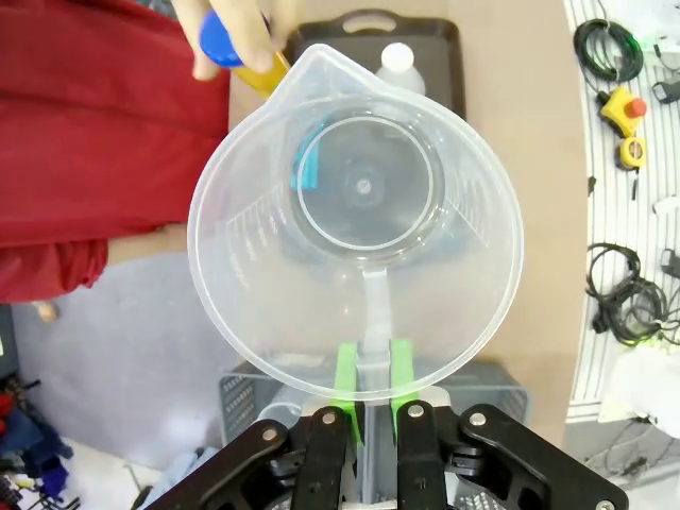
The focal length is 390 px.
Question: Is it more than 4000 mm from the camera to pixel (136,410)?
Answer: No.

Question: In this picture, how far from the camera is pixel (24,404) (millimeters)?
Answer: Approx. 1951 mm.

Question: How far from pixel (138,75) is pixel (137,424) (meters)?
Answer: Approx. 2.033 m.

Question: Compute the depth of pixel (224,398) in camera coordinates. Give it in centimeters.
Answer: Approx. 53.5 cm.

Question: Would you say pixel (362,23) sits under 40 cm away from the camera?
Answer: No.

